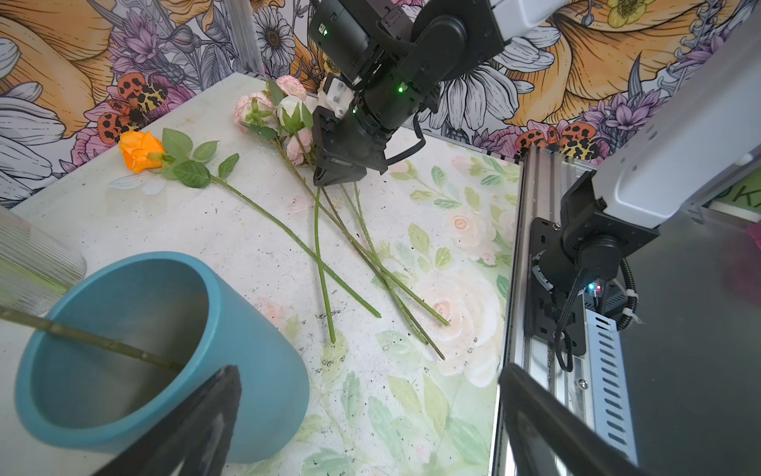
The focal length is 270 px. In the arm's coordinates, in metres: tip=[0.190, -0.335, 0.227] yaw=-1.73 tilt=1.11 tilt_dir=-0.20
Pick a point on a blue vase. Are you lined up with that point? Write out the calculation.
Blue vase: at (93, 397)
Going straight down, the gripper lands at: (355, 421)
Gap right in the image ≈ -0.116 m
Gap up in the image ≈ -0.002 m
Image right, in the arm's axes = (cos(yaw), sin(yaw)) = (cos(-1.73), sin(-1.73)) = (-0.159, -0.987)
Image up, in the arm's axes = (-sin(yaw), cos(yaw)) = (0.987, -0.159)
Move = gap right × image right + gap up × image up = -0.116 × (-0.159, -0.987) + (-0.002) × (0.987, -0.159) = (0.016, 0.115) m
Goal = tip + move = (0.190, -0.335) + (0.016, 0.115) = (0.206, -0.220) m
Distance to move = √(0.016² + 0.115²) = 0.116 m
Lined up (within 0.02 m)? 0.116 ≥ 0.02, so no
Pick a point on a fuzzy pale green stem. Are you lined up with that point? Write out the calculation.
Fuzzy pale green stem: at (218, 181)
Going straight down, the gripper lands at: (355, 421)
Gap right in the image ≈ -0.239 m
Gap up in the image ≈ 0.309 m
Image right, in the arm's axes = (cos(yaw), sin(yaw)) = (cos(-1.73), sin(-1.73)) = (-0.159, -0.987)
Image up, in the arm's axes = (-sin(yaw), cos(yaw)) = (0.987, -0.159)
Move = gap right × image right + gap up × image up = -0.239 × (-0.159, -0.987) + 0.309 × (0.987, -0.159) = (0.343, 0.187) m
Goal = tip + move = (0.190, -0.335) + (0.343, 0.187) = (0.533, -0.148) m
Distance to move = √(0.343² + 0.187²) = 0.391 m
Lined up (within 0.02 m)? 0.391 ≥ 0.02, so no
